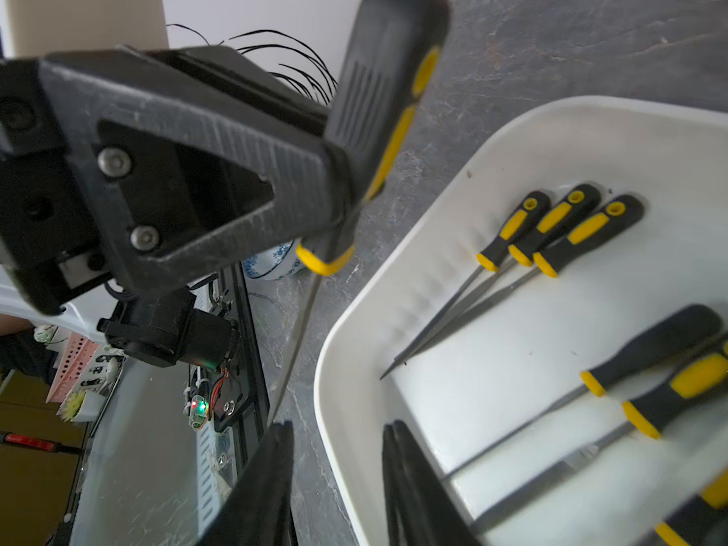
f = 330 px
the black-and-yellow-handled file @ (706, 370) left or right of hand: right
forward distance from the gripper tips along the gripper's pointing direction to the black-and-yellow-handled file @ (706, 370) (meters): 0.044
